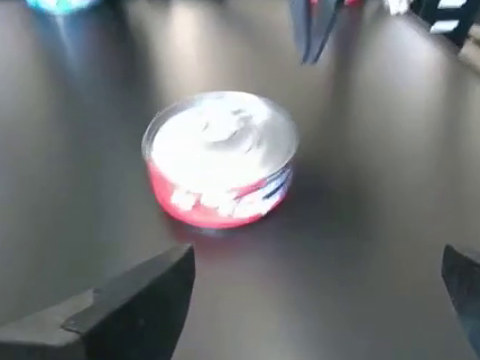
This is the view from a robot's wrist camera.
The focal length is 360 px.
jaw tips to the silver lid at pixel x=220, y=158 forward along the gripper's pointing direction: 0.084 m
left/right shift for the silver lid at pixel x=220, y=158: 0.045 m left
wrist-cam vertical offset from the gripper axis to the silver lid at pixel x=220, y=158: 0.010 m up
